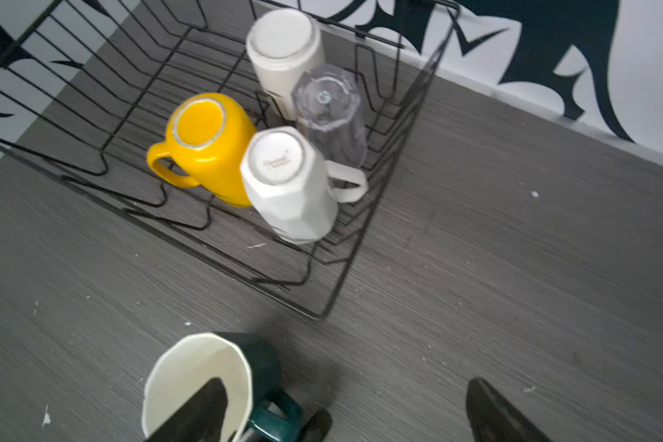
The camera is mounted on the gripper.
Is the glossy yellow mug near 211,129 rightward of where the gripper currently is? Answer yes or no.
No
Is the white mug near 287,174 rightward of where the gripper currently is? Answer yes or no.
No
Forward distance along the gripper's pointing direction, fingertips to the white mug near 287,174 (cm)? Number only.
15.0
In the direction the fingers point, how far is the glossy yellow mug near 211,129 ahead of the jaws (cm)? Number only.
19.4
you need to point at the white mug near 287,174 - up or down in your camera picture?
up
